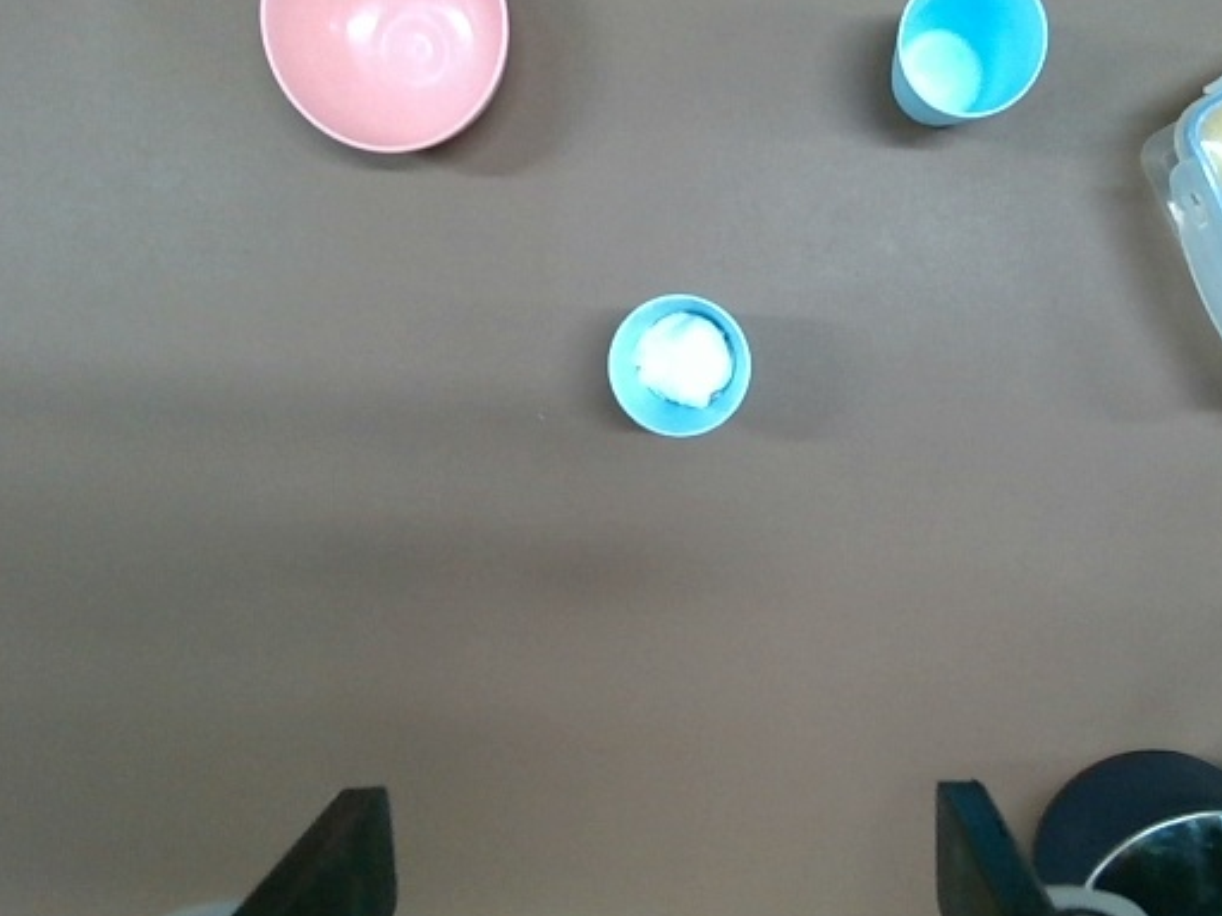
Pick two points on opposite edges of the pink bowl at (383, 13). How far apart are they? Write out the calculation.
True size ≈ 13.2 cm
Opposite edges: (261, 20), (508, 20)
Size in the image = 508 - 261 = 247 px
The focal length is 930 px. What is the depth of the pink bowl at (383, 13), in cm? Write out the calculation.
Depth = focal length * true size / size in the image = 930 * 13.2 / 247 = 49.7 cm
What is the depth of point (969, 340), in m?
0.571
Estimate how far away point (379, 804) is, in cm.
15.0
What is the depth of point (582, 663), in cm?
61.0
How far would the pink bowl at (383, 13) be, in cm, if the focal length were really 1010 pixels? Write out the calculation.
Depth = focal length * true size / size in the image = 1010 * 13.2 / 247 = 54.0 cm
